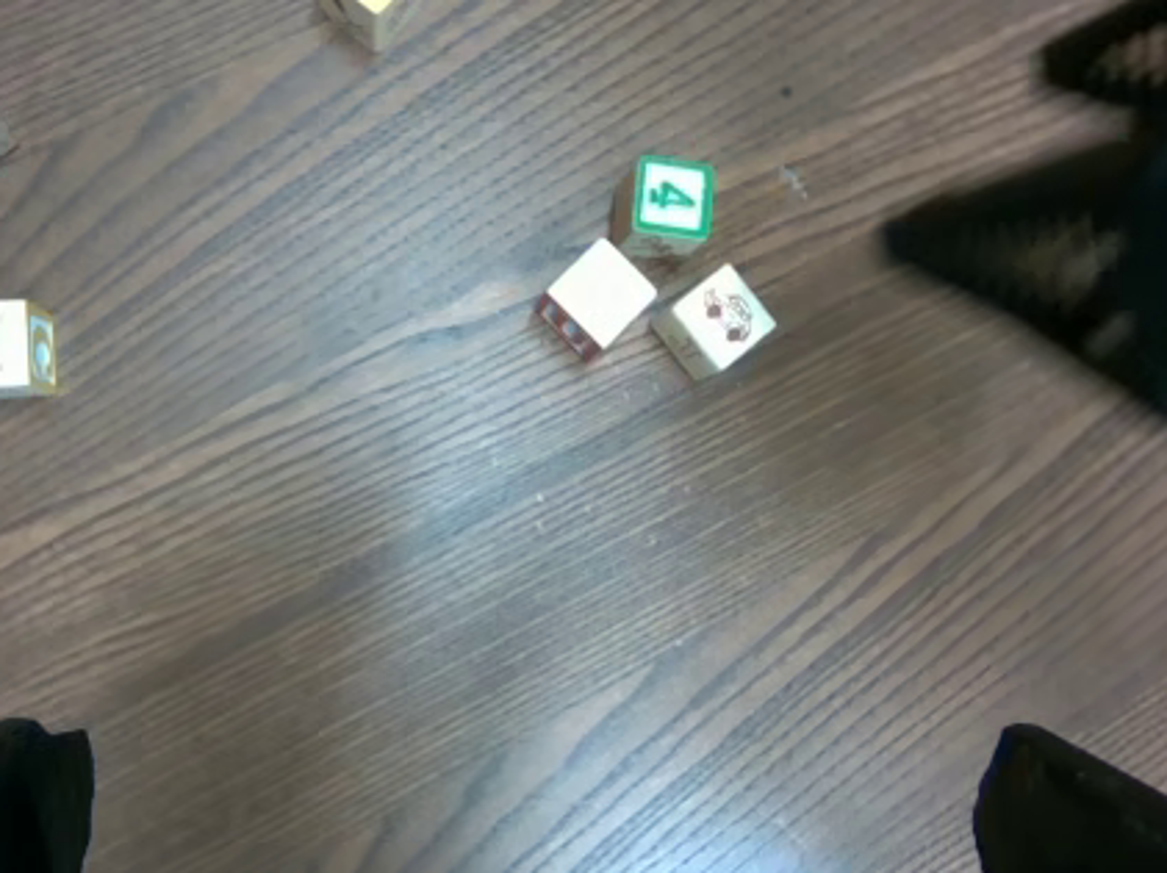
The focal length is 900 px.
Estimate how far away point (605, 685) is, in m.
0.354
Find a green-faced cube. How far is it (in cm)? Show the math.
Position in the image: (672, 187)
Opposite edges: (615, 203), (712, 212)
Size in the image = √((712 − 615)² + (212 − 203)²) = 97 px
Physical size ≈ 3.6 cm
Distance = focal length × physical size ÷ size in the image = 900 × 3.6 ÷ 97 = 33.4 cm
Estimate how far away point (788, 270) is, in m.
0.373
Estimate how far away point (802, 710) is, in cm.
36.4
